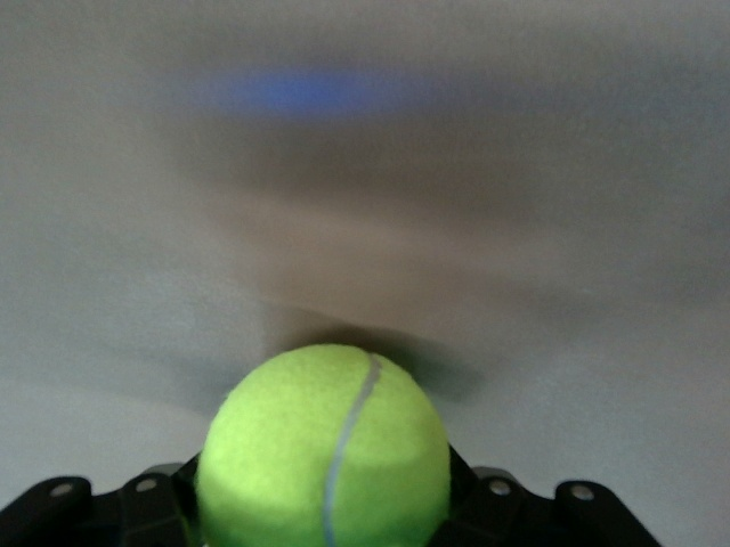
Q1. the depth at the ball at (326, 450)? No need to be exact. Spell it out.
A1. ninety-nine millimetres

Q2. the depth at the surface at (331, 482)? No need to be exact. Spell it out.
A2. ninety-six millimetres

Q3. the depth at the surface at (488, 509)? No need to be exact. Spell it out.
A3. one hundred two millimetres

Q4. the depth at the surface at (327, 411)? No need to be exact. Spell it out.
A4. one hundred four millimetres

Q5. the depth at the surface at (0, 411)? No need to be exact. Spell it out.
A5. one hundred eighty-four millimetres

